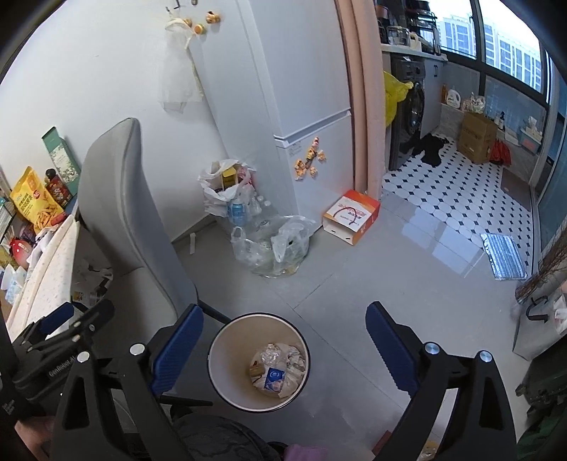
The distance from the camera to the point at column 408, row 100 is thirty-nine inches.
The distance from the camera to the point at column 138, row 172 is thirteen inches.
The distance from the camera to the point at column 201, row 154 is forty-three inches.
